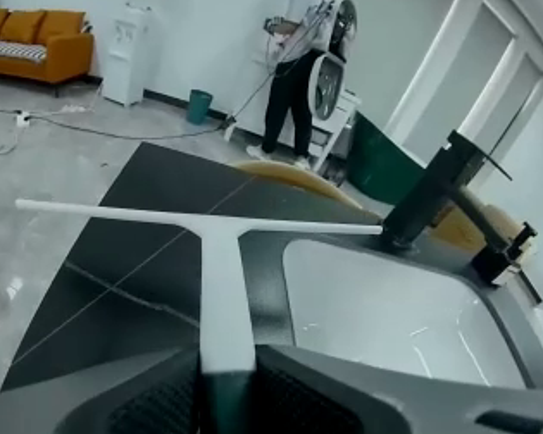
Q: What's the camera depth reading for pixel x=331, y=49? Use m. Leave out the unit.
A: 1.68
Q: quick check: pixel x=247, y=76 or pixel x=349, y=192 closer to cam?
A: pixel x=247, y=76
Q: How far away from the viewer does pixel x=374, y=12 sit? Use m. Leave out the unit.
A: 2.13
Q: i need the depth for pixel x=326, y=11
Use m. Leave out the unit.
A: 1.48
Q: What's the depth to pixel x=156, y=71? Use m. Leave out the unit.
A: 2.12
Q: Camera-to-pixel x=145, y=83 range? Use m. Leave out the unit.
A: 2.17
